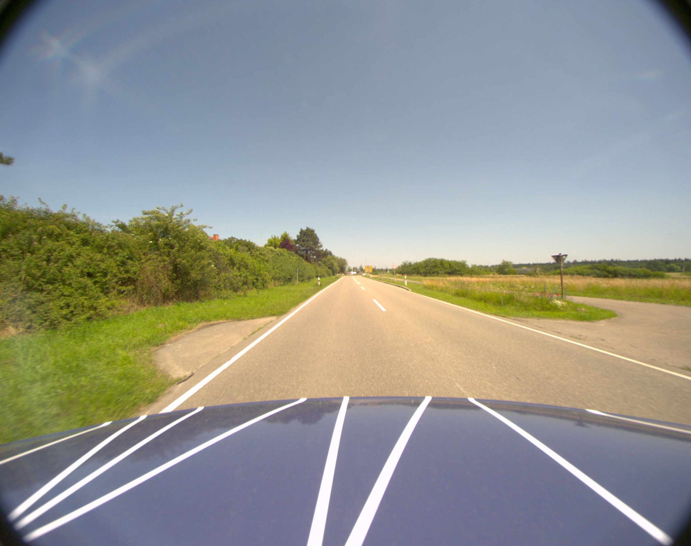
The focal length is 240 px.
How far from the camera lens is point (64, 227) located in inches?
325

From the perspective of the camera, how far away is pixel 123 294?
28.6 feet

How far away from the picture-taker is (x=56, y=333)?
6473mm

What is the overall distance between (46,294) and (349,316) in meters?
8.80

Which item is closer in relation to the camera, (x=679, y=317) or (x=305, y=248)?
(x=679, y=317)

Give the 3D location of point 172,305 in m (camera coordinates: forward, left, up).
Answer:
(11.42, 8.18, -1.40)

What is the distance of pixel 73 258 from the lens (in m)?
7.82

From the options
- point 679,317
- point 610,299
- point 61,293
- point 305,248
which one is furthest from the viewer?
point 305,248

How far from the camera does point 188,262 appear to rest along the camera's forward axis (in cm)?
1142

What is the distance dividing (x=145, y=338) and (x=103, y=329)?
7.57 feet

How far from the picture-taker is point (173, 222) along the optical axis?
12095 millimetres

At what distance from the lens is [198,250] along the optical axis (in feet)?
42.4

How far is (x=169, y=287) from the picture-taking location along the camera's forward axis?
11200mm

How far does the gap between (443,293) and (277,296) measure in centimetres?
1204

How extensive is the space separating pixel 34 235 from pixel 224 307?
618 cm

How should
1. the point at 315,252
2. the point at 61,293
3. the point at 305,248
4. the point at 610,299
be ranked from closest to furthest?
1. the point at 61,293
2. the point at 610,299
3. the point at 305,248
4. the point at 315,252

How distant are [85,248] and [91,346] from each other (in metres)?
5.60

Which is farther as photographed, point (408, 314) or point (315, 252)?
point (315, 252)

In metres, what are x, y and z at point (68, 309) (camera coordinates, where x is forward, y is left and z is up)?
(6.93, 7.96, -0.96)

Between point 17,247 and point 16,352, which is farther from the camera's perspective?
point 17,247

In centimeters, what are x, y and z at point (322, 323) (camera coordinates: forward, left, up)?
(799, 79, -158)

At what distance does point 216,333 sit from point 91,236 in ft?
21.1

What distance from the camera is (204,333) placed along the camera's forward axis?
7025 mm
